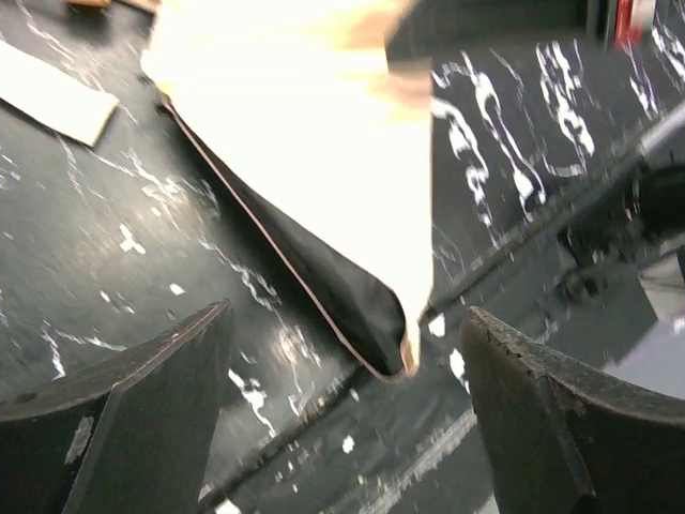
Please report the distance between the lens and the spot at pixel column 48, row 53.
A. 0.162 metres
B. 0.241 metres
B
What's the distance from my viewpoint to the spot at pixel column 377, row 333?
A. 0.486 metres
B. 0.221 metres
B
Give the 3D distance separating the spot at pixel column 377, row 333 and the spot at pixel column 48, row 53.
A. 0.119 metres
B. 0.411 metres
C. 0.221 metres
C
